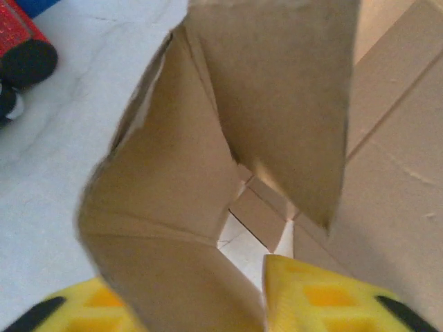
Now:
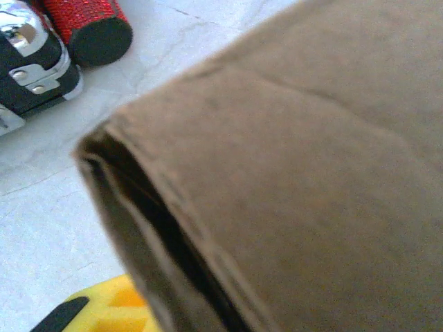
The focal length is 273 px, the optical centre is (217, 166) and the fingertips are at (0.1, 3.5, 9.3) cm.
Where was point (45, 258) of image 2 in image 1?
[21, 254]
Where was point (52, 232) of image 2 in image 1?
[21, 233]
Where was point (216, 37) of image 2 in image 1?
[134, 33]
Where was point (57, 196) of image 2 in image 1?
[23, 202]
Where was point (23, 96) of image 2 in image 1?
out of view
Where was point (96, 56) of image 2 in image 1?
[28, 76]
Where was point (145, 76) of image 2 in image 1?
[79, 83]
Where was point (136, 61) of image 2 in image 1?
[68, 72]
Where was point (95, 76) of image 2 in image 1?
[34, 94]
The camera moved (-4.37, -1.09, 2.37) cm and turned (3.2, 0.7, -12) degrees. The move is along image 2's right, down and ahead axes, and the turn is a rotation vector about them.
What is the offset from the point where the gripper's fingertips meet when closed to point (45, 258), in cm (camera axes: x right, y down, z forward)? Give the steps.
In image 1: (21, 254)
Lens distortion: small
Corrected for the turn = (21, 254) rotated by (-3.2, -0.7, 12) degrees = (-3, 227)
Shift in x = -3 − 45 = -48 px
Pixels from centre = -3 − 217 = -220 px
Depth = (focal length × move right − pixels from centre × move ahead) ÷ shift = (273 × (-4.37) − (-220) × 2.37) ÷ (-48) = (-1193.01 − (-521.4)) ÷ (-48) = -671.61 ÷ (-48) = 14.0 cm
Right of the camera = (x − centre x) × depth ÷ focal length = (45 − 217) × 14.0 ÷ 273 = -8.8 cm
Down from the camera = (y − centre y) × depth ÷ focal length = (258 − 166) × 14.0 ÷ 273 = 4.7 cm
Offset = (right, down, depth) − fingertips = (-8.8, 4.7, 14.0) − (0.1, 3.5, 9.3) = (-8.9, 1.2, 4.7) cm
Would the fingertips close on that exact spot? no
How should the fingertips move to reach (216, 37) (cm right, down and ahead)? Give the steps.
In image 1: (134, 33)
Lens distortion: small
Corrected for the turn = (134, 33) rotated by (-3.2, -0.7, 12) degrees = (160, 37)
Shift in x = 160 − 216 = -56 px
Pixels from centre = 160 − 217 = -57 px
Depth = (focal length × move right − pixels from centre × move ahead) ÷ shift = (273 × (-4.37) − (-57) × 2.37) ÷ (-56) = (-1193.01 − (-135.09)) ÷ (-56) = -1057.92 ÷ (-56) = 18.9 cm
Right of the camera ≈ -0.1 cm
Down from the camera ≈ -9.1 cm
Offset = (right, down, depth) − fingertips = (-0.1, -9.1, 18.9) − (0.1, 3.5, 9.3) = (-0.2, -12.6, 9.6) cm
Would the fingertips close on that exact spot? no
